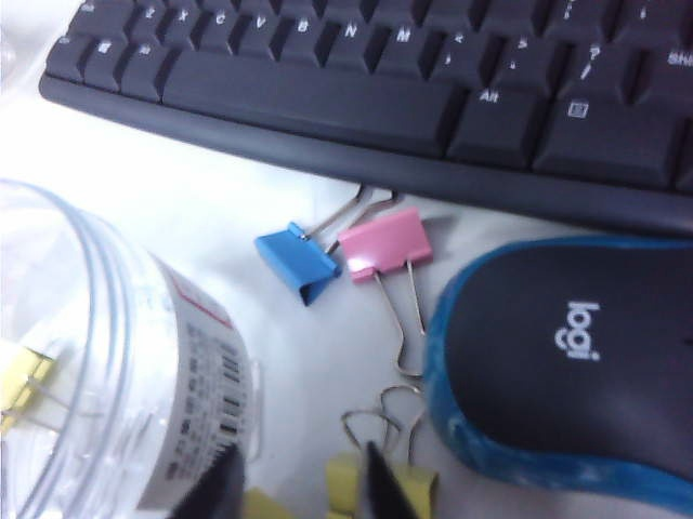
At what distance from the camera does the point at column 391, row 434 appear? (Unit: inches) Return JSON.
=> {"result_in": 5.1}
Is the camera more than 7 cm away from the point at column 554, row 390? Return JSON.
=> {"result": true}
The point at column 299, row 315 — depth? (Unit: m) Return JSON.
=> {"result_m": 0.153}
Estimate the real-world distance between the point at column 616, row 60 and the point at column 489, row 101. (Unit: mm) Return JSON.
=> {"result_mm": 34}
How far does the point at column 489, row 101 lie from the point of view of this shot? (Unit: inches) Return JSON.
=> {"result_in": 5.5}
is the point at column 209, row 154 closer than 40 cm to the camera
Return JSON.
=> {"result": true}
